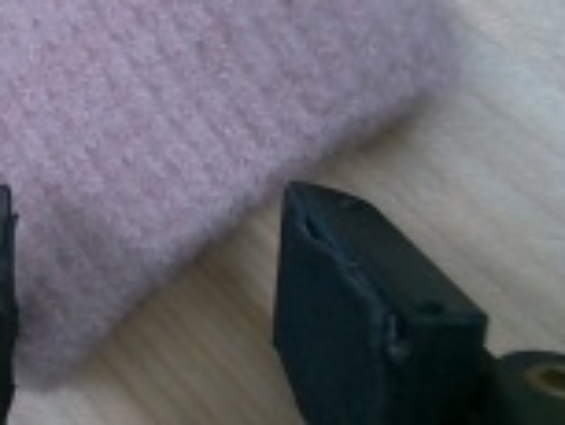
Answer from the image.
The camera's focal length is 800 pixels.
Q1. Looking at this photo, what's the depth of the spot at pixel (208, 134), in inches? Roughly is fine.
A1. 5 in

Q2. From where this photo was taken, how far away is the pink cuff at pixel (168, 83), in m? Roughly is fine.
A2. 0.12 m

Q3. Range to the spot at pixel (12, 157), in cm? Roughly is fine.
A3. 11 cm

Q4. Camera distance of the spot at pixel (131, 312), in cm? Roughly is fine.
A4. 12 cm

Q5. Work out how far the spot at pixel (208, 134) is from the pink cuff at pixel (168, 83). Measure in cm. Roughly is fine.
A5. 1 cm

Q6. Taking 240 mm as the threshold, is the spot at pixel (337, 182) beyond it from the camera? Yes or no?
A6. no

